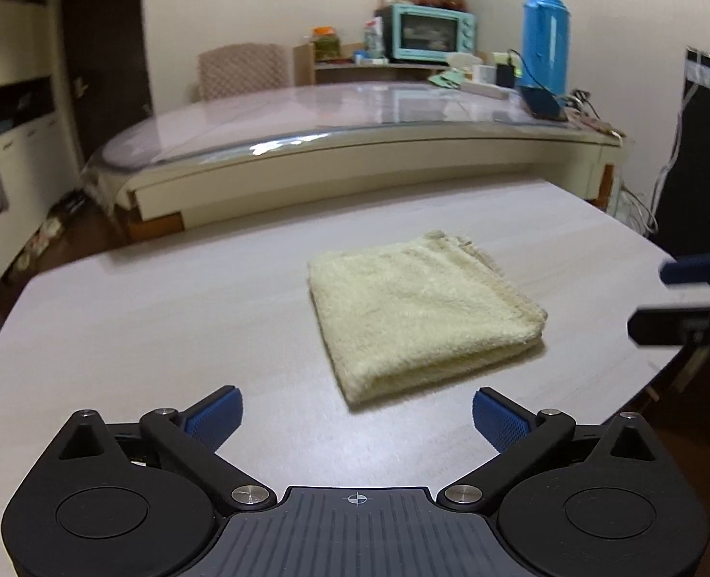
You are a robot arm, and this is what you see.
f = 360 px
distance the spot at column 305, row 439 to the small mint-green toaster oven seen at column 428, row 33 (m): 1.876
pale yellow terry towel position in the image: column 418, row 311
d(the tall blue thermos flask seen at column 544, row 35, the spot at column 583, row 153) (m): 0.361
